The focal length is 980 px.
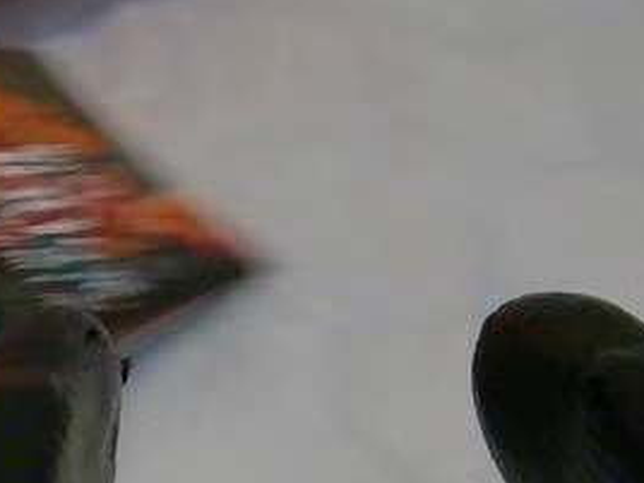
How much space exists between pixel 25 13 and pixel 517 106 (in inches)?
8.51

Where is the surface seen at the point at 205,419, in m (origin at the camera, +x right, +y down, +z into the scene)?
(-0.034, 0.051, 0.277)

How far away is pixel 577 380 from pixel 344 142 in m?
0.31

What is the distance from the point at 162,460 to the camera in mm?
265

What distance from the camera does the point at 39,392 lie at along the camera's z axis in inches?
2.94

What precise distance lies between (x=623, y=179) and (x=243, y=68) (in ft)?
0.53

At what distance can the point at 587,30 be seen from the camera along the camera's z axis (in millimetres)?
495

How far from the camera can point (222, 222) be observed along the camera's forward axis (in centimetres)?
34.0

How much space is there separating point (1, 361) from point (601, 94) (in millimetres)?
409

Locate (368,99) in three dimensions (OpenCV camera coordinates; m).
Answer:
(0.019, -0.060, 0.417)

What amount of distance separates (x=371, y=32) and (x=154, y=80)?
11.5 centimetres

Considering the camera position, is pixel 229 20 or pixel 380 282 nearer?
pixel 380 282

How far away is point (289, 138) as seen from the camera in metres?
0.39

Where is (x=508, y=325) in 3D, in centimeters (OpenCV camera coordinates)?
(1.8, 0.8, 9.7)

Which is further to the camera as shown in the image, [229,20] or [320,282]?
[229,20]

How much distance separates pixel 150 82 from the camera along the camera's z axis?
394mm

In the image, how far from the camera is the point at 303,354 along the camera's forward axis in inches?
11.89

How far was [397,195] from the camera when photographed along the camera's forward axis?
1.214ft

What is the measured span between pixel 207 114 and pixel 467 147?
4.16 inches

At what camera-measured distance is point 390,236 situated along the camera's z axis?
35.2 centimetres
